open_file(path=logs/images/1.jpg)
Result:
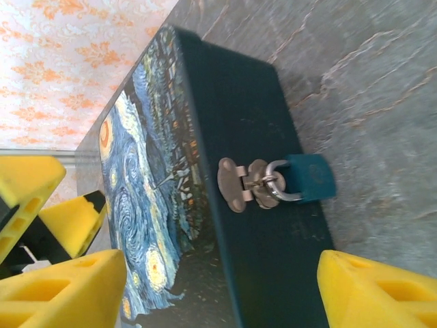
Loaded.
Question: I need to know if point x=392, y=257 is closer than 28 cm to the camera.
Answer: yes

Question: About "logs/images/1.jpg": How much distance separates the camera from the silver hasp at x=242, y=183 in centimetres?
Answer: 11.4 cm

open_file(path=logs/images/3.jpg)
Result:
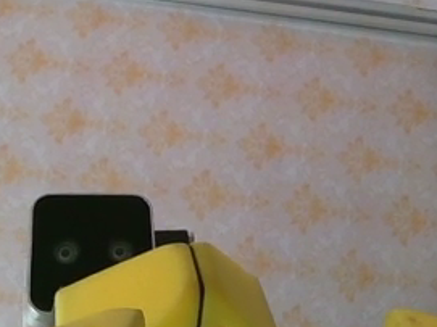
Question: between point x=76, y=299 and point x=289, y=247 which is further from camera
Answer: point x=289, y=247

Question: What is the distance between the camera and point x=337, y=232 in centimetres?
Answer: 76.1 cm

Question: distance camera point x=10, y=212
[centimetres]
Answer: 76.0 cm

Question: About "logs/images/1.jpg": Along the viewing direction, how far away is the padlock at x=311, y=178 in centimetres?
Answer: 13.3 cm

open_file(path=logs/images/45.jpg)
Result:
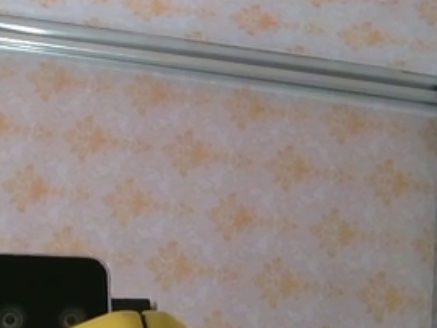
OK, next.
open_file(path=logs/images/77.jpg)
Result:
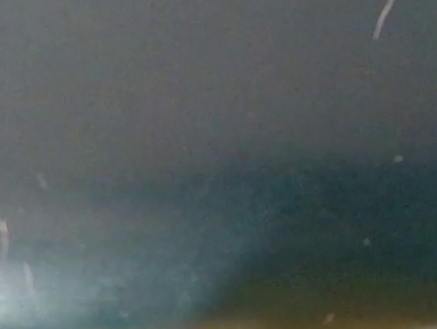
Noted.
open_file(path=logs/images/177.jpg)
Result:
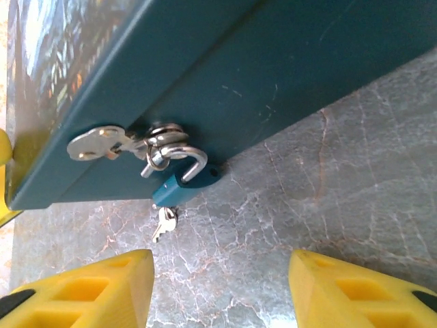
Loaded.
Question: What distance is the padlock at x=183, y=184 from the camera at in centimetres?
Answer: 11.2 cm

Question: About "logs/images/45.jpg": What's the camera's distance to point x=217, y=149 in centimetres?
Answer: 78.3 cm

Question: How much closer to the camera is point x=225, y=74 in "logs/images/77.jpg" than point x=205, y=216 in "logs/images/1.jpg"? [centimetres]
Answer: 5.7 cm

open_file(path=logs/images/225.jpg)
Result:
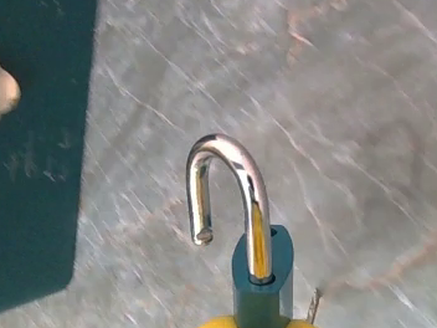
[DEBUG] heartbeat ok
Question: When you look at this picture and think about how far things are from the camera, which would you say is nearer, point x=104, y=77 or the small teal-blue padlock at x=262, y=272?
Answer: the small teal-blue padlock at x=262, y=272

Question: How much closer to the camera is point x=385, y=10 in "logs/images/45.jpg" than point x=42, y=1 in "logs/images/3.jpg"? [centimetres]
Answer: 12.8 cm

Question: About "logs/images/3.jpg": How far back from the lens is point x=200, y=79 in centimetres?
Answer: 80.4 cm

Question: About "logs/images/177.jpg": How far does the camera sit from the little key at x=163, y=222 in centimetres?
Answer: 16.0 cm

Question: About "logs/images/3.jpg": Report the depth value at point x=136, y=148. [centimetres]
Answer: 78.1 cm

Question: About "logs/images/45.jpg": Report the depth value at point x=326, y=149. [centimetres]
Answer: 79.2 cm

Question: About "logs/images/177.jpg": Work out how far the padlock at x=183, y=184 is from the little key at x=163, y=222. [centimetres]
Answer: 5.8 cm

